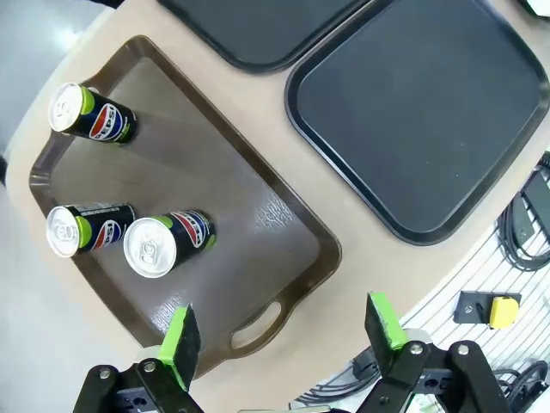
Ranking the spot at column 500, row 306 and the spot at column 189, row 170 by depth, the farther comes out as the spot at column 500, row 306.
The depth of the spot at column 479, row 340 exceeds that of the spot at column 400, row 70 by 0.157 meters.
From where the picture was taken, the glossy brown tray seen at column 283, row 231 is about 0.356 meters away.
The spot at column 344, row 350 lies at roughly 0.361 meters from the camera.
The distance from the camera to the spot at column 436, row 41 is 0.317 meters.
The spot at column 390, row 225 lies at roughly 0.337 meters from the camera.
